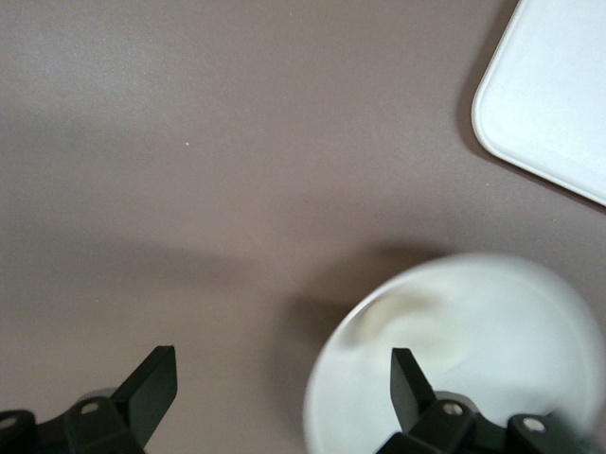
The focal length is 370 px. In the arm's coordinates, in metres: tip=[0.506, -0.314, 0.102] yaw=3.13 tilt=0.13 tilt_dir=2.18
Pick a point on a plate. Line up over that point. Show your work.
Plate: at (497, 331)
Spot straight below the gripper: (280, 289)
Error right in the image ≈ 0.148 m
Error up in the image ≈ -0.027 m
Image right, in the arm's axes = (cos(yaw), sin(yaw)) = (cos(3.13), sin(3.13)) = (-1.000, 0.012)
Image up, in the arm's axes = (-sin(yaw), cos(yaw)) = (-0.012, -1.000)
Move = error right × image right + error up × image up = 0.148 × (-1.000, 0.012) + (-0.027) × (-0.012, -1.000) = (-0.148, 0.029) m
New position = tip + move = (0.506, -0.314) + (-0.148, 0.029) = (0.358, -0.285) m
Distance to move = √((-0.148)² + 0.029²) = 0.151 m
Lined up before the move (within 0.02 m)? 0.151 ≥ 0.02, so no
